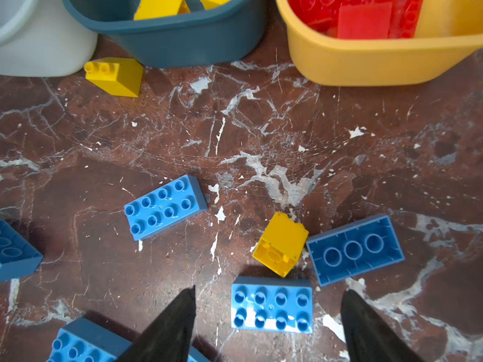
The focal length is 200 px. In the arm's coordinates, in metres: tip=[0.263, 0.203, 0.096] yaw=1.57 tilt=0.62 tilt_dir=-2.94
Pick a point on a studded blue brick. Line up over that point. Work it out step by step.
Studded blue brick: pixel (356, 248)
Going straight down, the gripper lands at: (275, 262)
Gap right in the picture ≈ 0.062 m
Gap up in the picture ≈ 0.011 m
Picture right, in the arm's axes = (cos(yaw), sin(yaw)) = (cos(1.57), sin(1.57)) = (0.001, 1.000)
Picture up, in the arm's axes = (-sin(yaw), cos(yaw)) = (-1.000, 0.001)
Move = gap right * picture right + gap up * picture up = 0.062 * (0.001, 1.000) + 0.011 * (-1.000, 0.001) = (-0.011, 0.062) m
New position = tip + move = (0.263, 0.203) + (-0.011, 0.062) = (0.252, 0.265) m
Distance to move = sqrt((-0.011)^2 + 0.062^2) = 0.063 m
Lined up before the move (within 0.02 m)? 0.063 >= 0.02, so no
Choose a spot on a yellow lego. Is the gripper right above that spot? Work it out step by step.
Yellow lego: pixel (282, 242)
Going straight down, the gripper lands at: (275, 262)
Gap right in the picture ≈ 0.005 m
Gap up in the picture ≈ 0.016 m
Picture right, in the arm's axes = (cos(yaw), sin(yaw)) = (cos(1.57), sin(1.57)) = (0.001, 1.000)
Picture up, in the arm's axes = (-sin(yaw), cos(yaw)) = (-1.000, 0.001)
Move = gap right * picture right + gap up * picture up = 0.005 * (0.001, 1.000) + 0.016 * (-1.000, 0.001) = (-0.016, 0.005) m
New position = tip + move = (0.263, 0.203) + (-0.016, 0.005) = (0.247, 0.208) m
Distance to move = sqrt((-0.016)^2 + 0.005^2) = 0.017 m
Lined up (within 0.02 m)? 0.017 < 0.02, so yes
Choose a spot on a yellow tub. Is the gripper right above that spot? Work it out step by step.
Yellow tub: pixel (459, 25)
Going straight down, the gripper lands at: (275, 262)
Gap right in the picture ≈ 0.156 m
Gap up in the picture ≈ 0.181 m
Picture right, in the arm's axes = (cos(yaw), sin(yaw)) = (cos(1.57), sin(1.57)) = (0.001, 1.000)
Picture up, in the arm's axes = (-sin(yaw), cos(yaw)) = (-1.000, 0.001)
Move = gap right * picture right + gap up * picture up = 0.156 * (0.001, 1.000) + 0.181 * (-1.000, 0.001) = (-0.181, 0.156) m
New position = tip + move = (0.263, 0.203) + (-0.181, 0.156) = (0.082, 0.359) m
Distance to move = sqrt((-0.181)^2 + 0.156^2) = 0.239 m
Lined up (within 0.02 m)? 0.239 >= 0.02, so no
